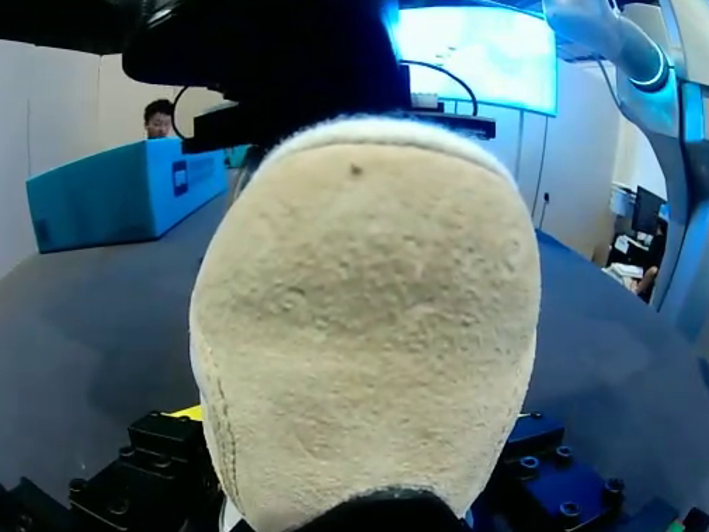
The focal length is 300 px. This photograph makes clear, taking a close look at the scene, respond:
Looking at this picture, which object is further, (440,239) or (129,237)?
(129,237)

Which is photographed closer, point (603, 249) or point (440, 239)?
point (440, 239)

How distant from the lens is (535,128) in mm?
1894

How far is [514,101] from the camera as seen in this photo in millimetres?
1276

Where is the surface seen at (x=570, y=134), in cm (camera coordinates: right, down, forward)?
(182.9, -115.6, 184.3)

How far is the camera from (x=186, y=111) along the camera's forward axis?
2.119 meters

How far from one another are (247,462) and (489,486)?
0.209 feet

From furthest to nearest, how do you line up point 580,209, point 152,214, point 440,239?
point 580,209 → point 152,214 → point 440,239

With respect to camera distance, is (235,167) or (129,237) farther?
(235,167)

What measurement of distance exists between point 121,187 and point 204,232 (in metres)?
0.144

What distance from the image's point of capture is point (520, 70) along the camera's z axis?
117.2 centimetres

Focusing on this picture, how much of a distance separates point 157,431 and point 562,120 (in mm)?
2820

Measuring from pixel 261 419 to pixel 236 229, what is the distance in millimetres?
34

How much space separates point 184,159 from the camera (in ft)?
1.375

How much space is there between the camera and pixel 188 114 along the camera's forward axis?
2.127m

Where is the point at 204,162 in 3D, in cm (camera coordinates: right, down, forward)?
(-29.5, -21.1, 51.0)

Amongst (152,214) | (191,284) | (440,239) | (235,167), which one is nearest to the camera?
(440,239)

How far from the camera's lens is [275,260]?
4.6 centimetres

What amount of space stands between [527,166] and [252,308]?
2574mm

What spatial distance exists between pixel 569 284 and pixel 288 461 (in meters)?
0.352

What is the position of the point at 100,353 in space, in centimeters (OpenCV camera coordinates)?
(-17.8, 5.7, 14.4)

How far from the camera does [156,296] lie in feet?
0.716

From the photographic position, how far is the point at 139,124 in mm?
1884
